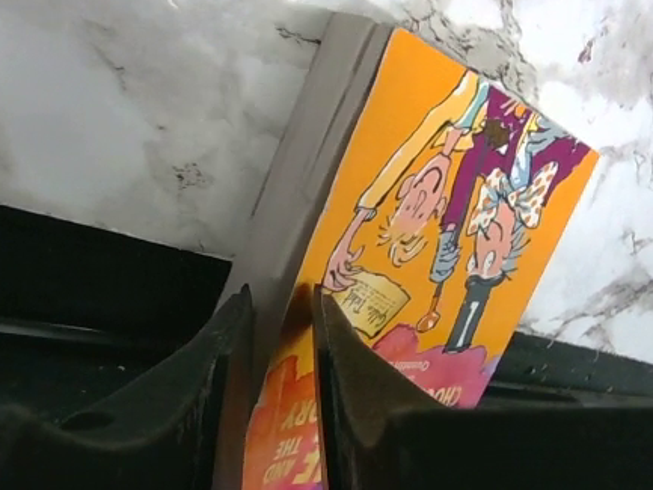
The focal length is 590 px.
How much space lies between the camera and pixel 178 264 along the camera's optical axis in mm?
160

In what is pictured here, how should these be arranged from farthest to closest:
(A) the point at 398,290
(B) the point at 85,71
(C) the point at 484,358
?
1. (C) the point at 484,358
2. (A) the point at 398,290
3. (B) the point at 85,71

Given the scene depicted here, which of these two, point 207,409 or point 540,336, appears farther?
point 540,336

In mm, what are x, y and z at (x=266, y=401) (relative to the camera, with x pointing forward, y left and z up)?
(154, 16, -41)

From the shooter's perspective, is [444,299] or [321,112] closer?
[321,112]

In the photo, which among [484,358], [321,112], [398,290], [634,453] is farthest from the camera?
[484,358]

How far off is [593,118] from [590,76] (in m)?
0.019

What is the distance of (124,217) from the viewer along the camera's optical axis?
140mm

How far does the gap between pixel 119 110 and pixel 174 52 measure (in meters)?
0.018

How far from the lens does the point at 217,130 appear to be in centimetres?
14.4

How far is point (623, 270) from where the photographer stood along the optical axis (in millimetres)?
306

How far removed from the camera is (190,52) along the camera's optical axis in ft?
0.431

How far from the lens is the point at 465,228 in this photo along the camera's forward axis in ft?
0.587

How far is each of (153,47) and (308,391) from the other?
0.317ft

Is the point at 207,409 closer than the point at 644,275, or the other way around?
the point at 207,409

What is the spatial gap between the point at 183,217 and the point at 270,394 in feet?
0.167

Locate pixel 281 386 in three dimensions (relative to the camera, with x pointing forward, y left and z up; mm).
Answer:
(156, 12, -37)

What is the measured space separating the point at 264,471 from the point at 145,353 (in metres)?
0.046

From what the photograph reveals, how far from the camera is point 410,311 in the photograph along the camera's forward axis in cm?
18.0

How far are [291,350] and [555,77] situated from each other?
13.6cm

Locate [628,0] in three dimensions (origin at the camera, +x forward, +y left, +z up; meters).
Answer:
(0.213, -0.108, 0.088)

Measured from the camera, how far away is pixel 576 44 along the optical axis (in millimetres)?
207

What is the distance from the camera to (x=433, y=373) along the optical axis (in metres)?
0.204
